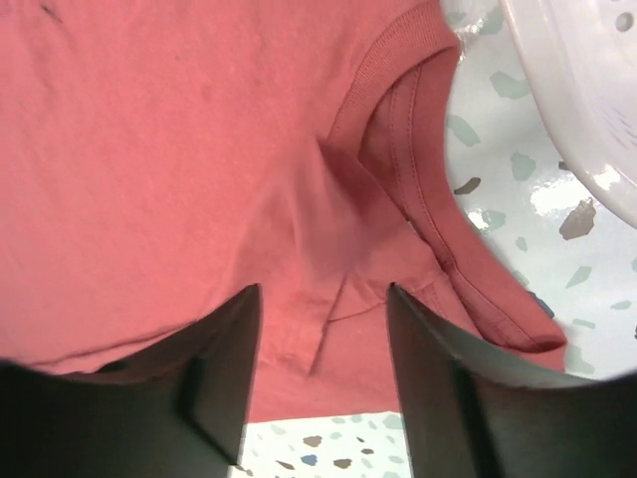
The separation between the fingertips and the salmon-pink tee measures six inches.
